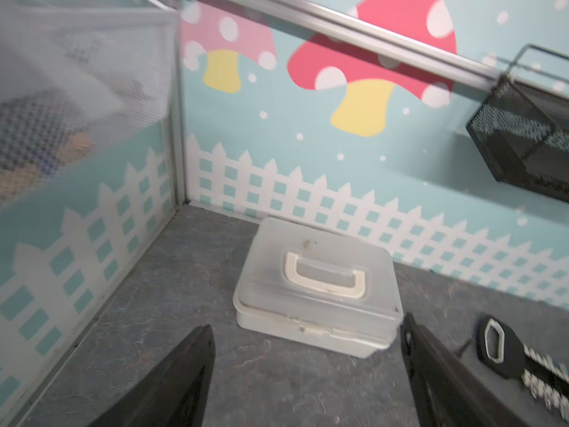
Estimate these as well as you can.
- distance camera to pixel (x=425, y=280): 585 mm
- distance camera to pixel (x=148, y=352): 380 mm
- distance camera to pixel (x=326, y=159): 516 mm
